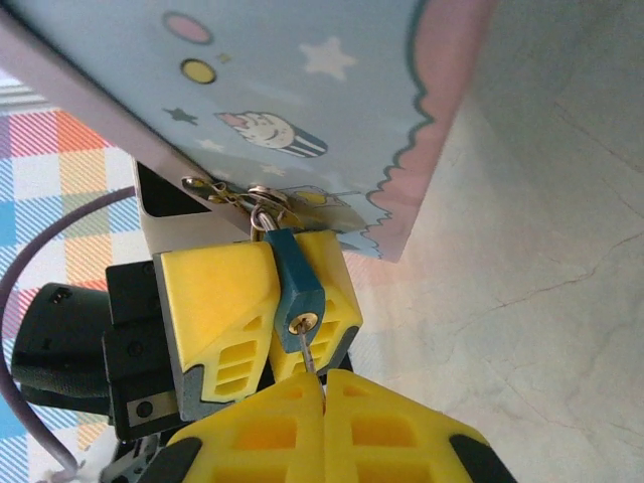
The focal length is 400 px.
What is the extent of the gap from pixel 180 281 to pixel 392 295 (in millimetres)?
296

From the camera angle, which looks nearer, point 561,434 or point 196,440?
point 196,440

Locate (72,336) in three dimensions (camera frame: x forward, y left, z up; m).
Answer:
(0.208, 0.130, -0.050)

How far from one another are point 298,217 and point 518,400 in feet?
0.479

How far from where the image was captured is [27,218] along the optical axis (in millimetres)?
759

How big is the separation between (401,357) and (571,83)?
29.4 centimetres

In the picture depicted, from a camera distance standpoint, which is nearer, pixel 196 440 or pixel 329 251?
pixel 196 440

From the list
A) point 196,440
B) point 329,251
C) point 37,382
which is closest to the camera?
point 196,440

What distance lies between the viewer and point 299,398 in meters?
0.077

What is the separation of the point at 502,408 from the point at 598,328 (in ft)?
0.293

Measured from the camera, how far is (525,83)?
0.154 metres

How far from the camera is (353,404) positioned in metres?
0.074

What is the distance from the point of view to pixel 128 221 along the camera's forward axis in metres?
0.774

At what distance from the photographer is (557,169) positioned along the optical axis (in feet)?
0.467

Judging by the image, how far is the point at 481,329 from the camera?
0.214 metres

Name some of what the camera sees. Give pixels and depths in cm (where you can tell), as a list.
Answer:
- thin metal key [308,359]: 11.0 cm
- padlock [299,287]: 9.7 cm
- pale blue cartoon tin [302,81]

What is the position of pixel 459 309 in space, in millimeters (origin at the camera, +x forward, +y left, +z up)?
(239, -86, -40)

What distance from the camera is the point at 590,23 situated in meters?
0.121
